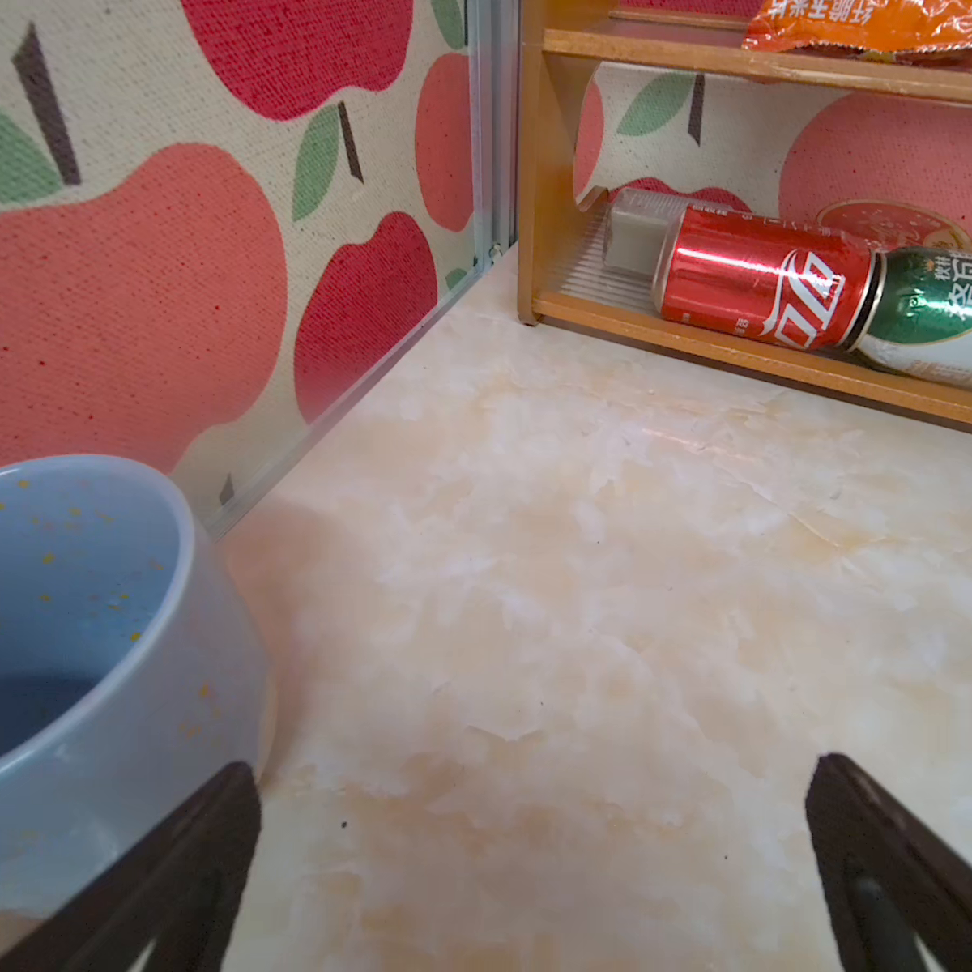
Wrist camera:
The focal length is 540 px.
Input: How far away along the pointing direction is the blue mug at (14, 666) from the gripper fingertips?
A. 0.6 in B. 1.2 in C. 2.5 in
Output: C.
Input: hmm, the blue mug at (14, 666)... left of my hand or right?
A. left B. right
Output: A.
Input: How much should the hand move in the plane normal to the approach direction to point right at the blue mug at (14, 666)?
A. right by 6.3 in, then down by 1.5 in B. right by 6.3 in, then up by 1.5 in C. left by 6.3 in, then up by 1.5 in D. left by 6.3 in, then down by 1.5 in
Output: D.
